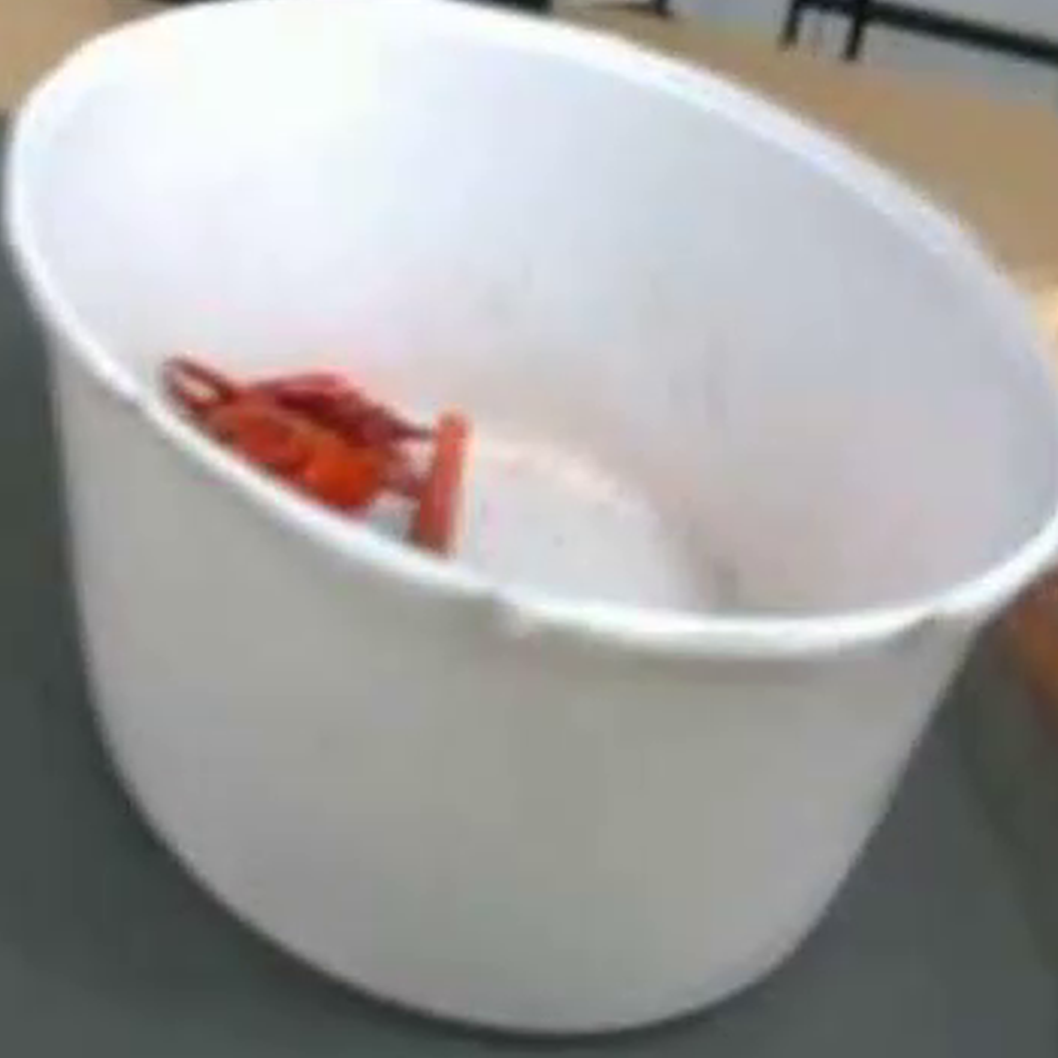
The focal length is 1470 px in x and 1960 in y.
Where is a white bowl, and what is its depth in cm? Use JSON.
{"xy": [515, 799], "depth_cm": 25.7}
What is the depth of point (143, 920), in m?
0.301
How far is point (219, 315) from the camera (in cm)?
39.6
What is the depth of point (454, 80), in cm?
40.4
